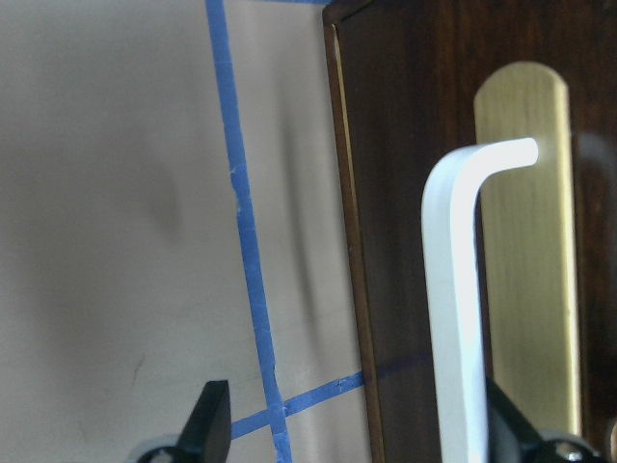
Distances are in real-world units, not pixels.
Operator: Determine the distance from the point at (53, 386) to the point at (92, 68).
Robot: 154 millimeters
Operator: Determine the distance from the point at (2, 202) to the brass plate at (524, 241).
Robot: 217 millimeters
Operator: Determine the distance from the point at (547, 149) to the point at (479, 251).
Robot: 41 millimeters
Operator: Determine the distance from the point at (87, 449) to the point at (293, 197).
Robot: 171 millimeters
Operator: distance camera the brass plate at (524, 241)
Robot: 148 millimeters
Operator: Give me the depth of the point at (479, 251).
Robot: 161 millimeters
